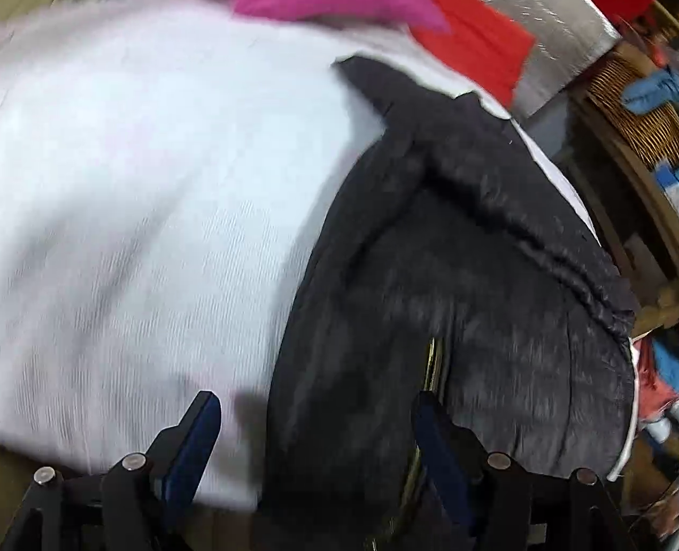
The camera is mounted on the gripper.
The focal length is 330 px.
| depth of the bed at pixel (110, 200) | 131 mm |
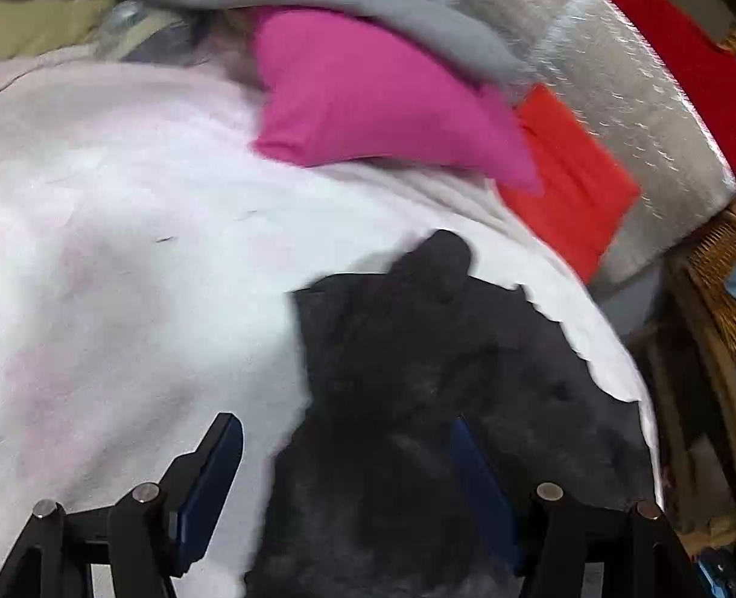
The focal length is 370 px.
| depth of the silver quilted cover at pixel (603, 70) | 666 mm |
